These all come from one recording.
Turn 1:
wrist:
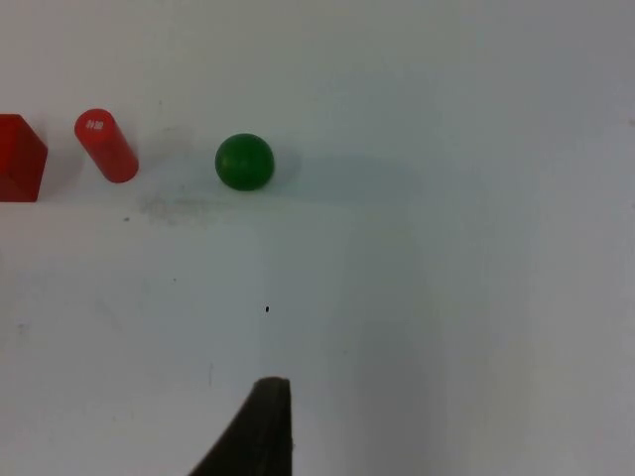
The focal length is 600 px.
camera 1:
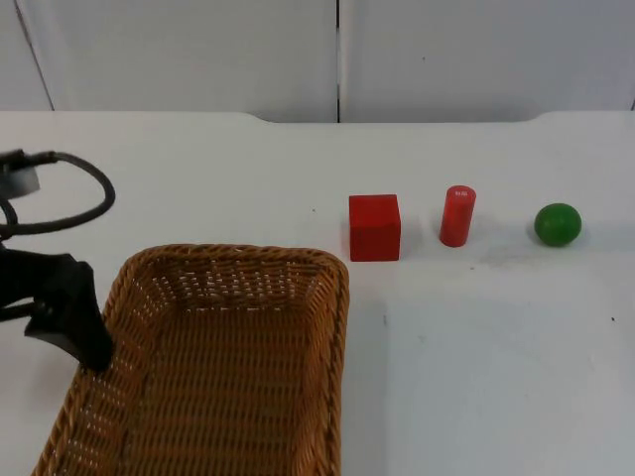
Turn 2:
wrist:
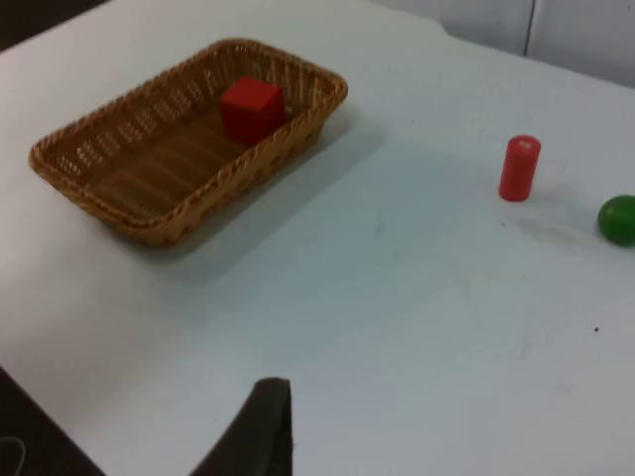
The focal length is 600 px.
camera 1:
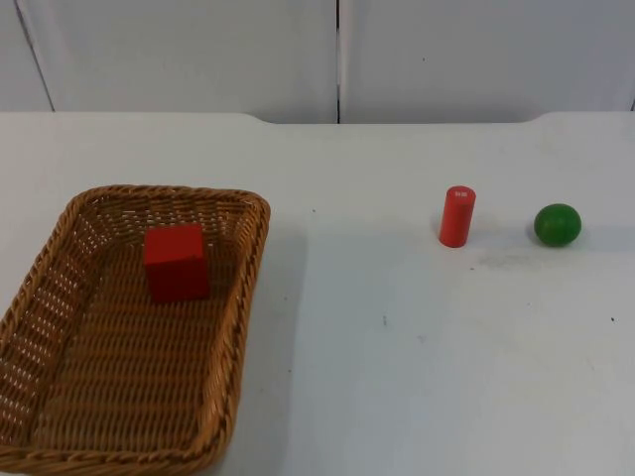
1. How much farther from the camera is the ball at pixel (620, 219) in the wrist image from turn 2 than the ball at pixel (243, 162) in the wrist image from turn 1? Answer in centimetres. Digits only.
7.2
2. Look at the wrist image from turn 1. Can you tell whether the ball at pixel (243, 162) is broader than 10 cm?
No.
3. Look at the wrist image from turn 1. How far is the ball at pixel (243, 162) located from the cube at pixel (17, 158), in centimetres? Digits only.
16.3
